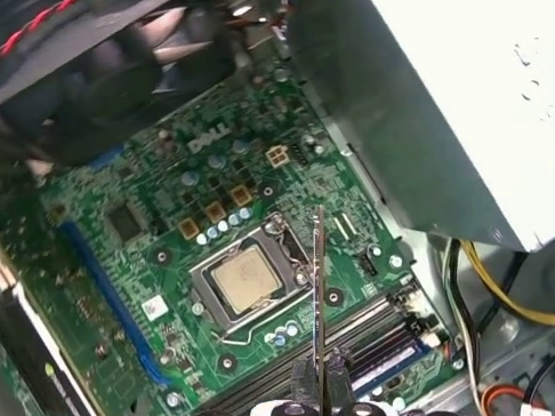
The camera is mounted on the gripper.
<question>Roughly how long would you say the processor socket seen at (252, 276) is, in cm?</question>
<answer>roughly 6.6 centimetres</answer>
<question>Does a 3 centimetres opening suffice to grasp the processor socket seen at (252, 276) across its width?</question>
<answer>no</answer>
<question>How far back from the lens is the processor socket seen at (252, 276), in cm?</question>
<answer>roughly 26.5 centimetres</answer>
